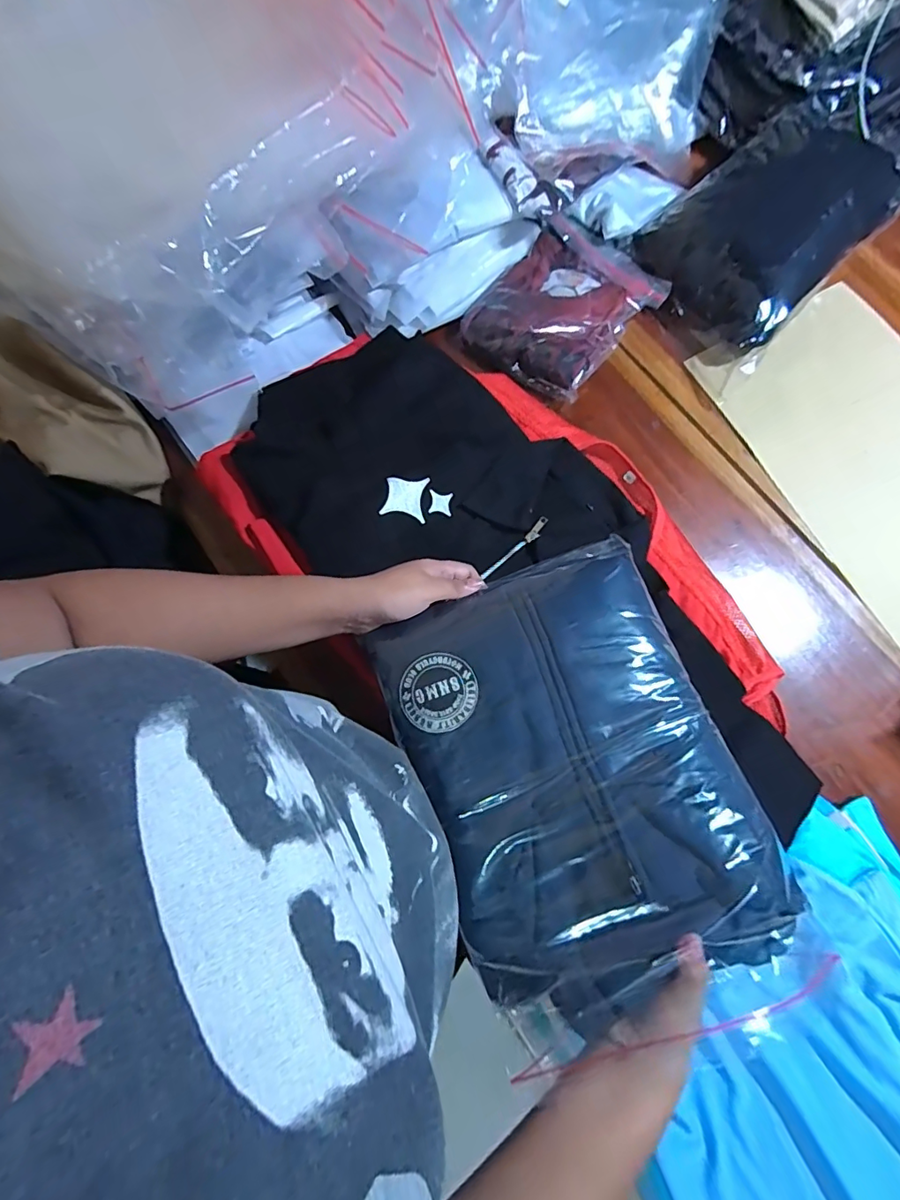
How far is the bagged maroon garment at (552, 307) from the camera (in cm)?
63.3
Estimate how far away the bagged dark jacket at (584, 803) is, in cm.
40.1
